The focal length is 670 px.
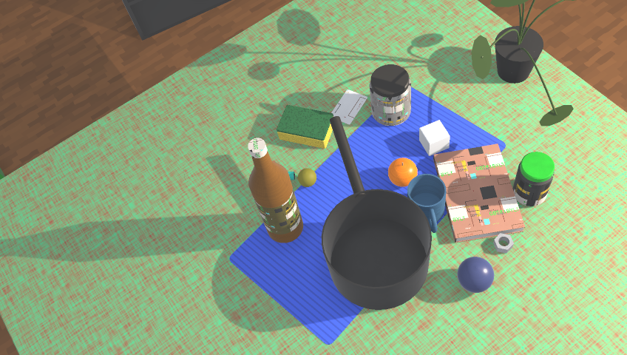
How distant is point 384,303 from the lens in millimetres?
1232

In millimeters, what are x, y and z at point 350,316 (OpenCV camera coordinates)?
(70, 263, 1262)

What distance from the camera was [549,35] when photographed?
2.755 m

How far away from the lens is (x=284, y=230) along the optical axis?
1.312 meters

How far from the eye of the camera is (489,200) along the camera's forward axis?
4.360 feet

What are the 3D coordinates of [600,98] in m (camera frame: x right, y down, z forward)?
(0.621, -0.170, 1.446)

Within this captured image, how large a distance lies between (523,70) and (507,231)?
14.70 inches

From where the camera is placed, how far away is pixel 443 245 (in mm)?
1314

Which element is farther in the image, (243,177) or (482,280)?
(243,177)

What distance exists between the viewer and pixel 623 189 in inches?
52.31

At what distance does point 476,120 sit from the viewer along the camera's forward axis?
145.7 centimetres

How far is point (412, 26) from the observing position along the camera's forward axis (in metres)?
1.619

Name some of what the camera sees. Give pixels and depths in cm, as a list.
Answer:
- ball [475,274]: 120.8 cm
- pot [375,241]: 133.2 cm
- bottle [273,195]: 119.9 cm
- jar [390,95]: 138.1 cm

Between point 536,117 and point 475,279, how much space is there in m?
0.432

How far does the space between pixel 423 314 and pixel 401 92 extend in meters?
0.453

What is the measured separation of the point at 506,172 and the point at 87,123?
1.996 m

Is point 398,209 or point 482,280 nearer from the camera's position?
point 482,280

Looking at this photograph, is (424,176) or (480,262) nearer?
(480,262)
